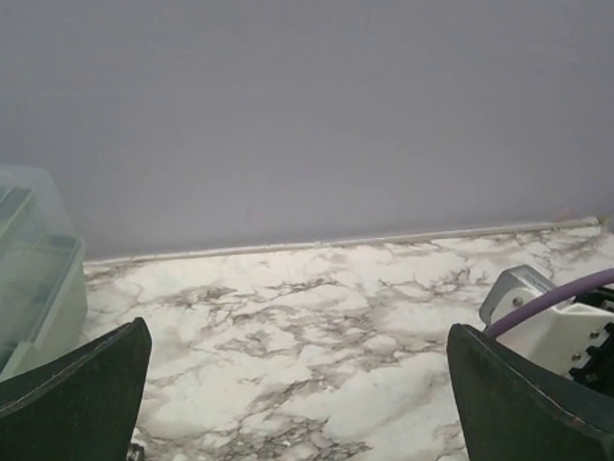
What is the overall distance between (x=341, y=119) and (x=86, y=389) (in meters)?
0.614

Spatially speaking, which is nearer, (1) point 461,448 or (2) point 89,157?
(1) point 461,448

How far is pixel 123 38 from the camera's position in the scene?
1.863ft

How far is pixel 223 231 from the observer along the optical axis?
0.758 metres

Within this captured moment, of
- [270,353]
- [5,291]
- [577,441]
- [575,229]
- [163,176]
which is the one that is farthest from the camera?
[575,229]

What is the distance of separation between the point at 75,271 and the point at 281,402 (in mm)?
267

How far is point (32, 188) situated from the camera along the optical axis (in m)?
0.517

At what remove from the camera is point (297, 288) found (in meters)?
0.720

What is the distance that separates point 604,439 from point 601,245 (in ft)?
3.036

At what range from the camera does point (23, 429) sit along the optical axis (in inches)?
3.33

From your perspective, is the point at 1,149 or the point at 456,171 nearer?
the point at 1,149

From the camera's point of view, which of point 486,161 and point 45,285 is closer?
point 45,285

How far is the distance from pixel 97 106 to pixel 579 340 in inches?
21.44

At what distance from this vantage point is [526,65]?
2.299ft

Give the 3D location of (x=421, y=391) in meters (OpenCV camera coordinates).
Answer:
(0.138, 0.193, 0.604)

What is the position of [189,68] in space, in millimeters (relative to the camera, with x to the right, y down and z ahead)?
(-132, -182, 602)

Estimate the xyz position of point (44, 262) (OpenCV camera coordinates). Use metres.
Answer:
(-0.264, 0.032, 0.523)

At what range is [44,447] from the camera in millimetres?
91

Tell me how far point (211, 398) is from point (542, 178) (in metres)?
0.626

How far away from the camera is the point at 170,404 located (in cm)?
56.1

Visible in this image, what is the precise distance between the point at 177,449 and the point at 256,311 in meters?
0.211

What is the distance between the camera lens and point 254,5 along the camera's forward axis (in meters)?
0.578

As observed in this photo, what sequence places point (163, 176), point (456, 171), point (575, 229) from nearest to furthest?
point (163, 176) < point (456, 171) < point (575, 229)
